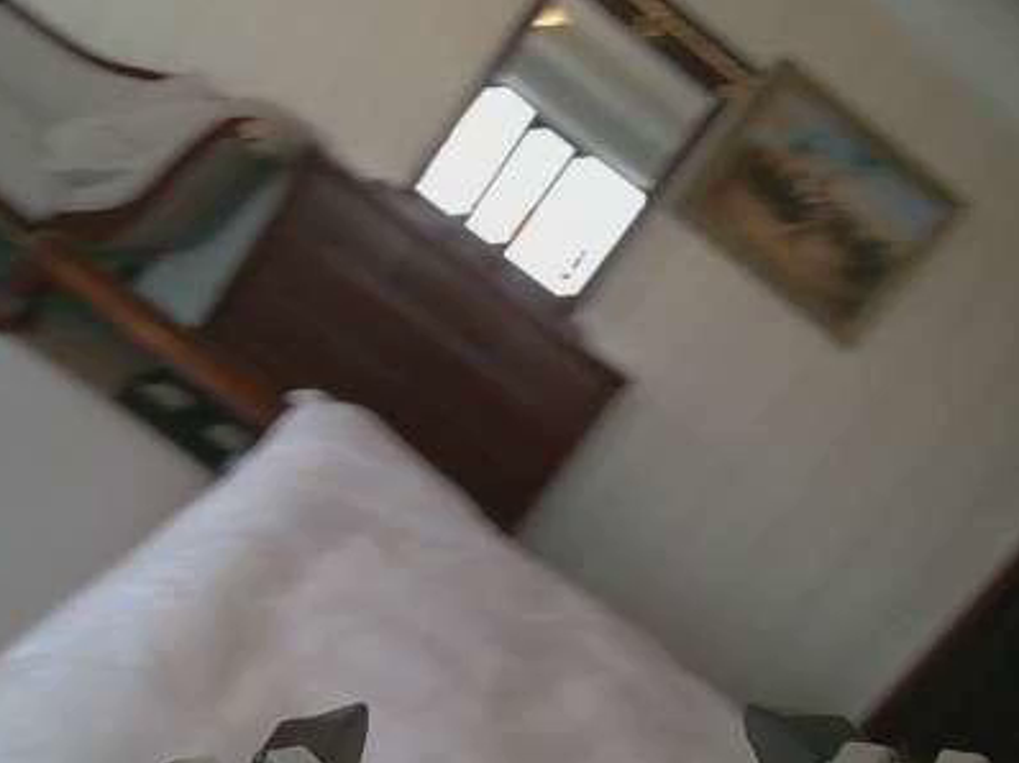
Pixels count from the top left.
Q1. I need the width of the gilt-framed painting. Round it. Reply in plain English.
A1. From the image, the width of the gilt-framed painting is estimated at 0.8 m.

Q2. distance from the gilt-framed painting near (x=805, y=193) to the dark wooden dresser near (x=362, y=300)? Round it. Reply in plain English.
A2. Taking depth into account, the gilt-framed painting near (x=805, y=193) and the dark wooden dresser near (x=362, y=300) are 1.5 m apart.

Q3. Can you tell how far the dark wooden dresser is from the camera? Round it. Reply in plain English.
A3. The estimated depth of the dark wooden dresser from the camera is 2.9 m.

